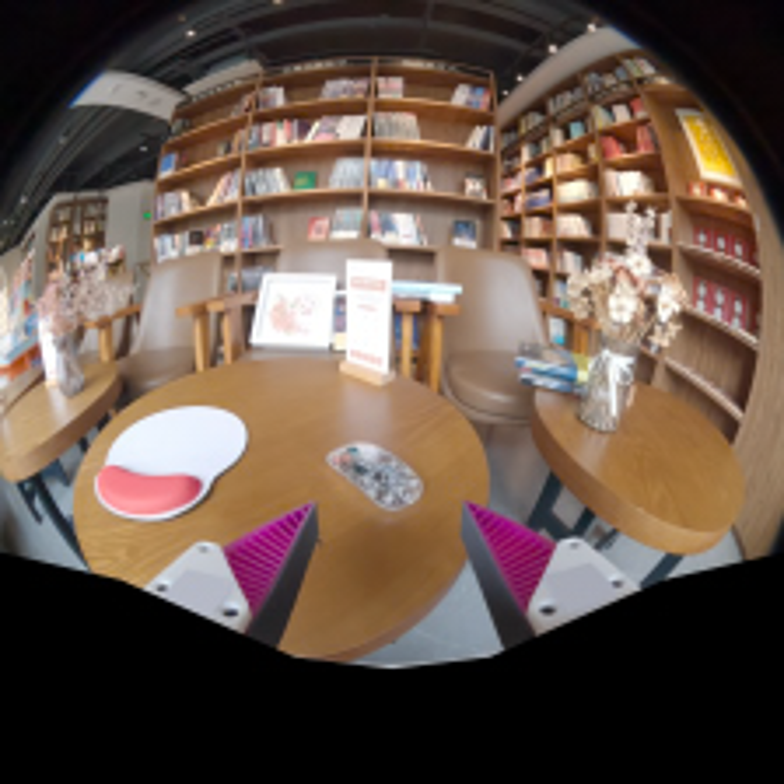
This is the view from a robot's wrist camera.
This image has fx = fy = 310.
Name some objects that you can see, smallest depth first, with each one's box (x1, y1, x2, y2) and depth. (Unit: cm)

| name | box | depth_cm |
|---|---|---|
| round wooden side table | [74, 357, 490, 662] | 21.8 |
| glass vase | [578, 336, 640, 430] | 39.6 |
| white sign stand | [340, 259, 396, 385] | 52.1 |
| book | [518, 371, 584, 396] | 58.9 |
| brown leather chair | [116, 252, 224, 402] | 107.4 |
| white framed picture | [248, 273, 336, 350] | 107.9 |
| brown leather chair | [210, 238, 388, 364] | 112.2 |
| brown leather chair | [434, 245, 546, 424] | 116.0 |
| book | [294, 172, 318, 189] | 177.8 |
| book | [329, 206, 364, 238] | 179.7 |
| book | [452, 220, 480, 248] | 192.4 |
| book | [308, 217, 329, 242] | 198.4 |

